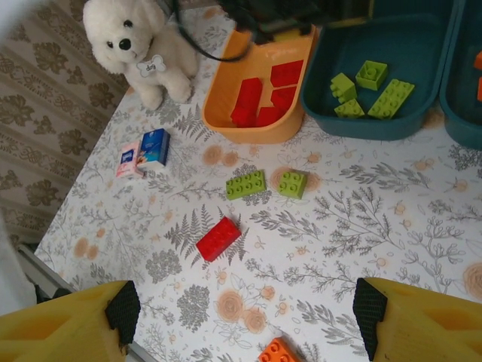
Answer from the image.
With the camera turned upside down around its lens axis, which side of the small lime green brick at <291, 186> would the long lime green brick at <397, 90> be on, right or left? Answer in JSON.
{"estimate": "left"}
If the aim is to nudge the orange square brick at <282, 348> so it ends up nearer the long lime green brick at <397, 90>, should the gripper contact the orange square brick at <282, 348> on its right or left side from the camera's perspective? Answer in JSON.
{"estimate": "left"}
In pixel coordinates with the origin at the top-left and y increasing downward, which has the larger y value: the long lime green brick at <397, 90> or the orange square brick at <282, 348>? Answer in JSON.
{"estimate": "the orange square brick"}
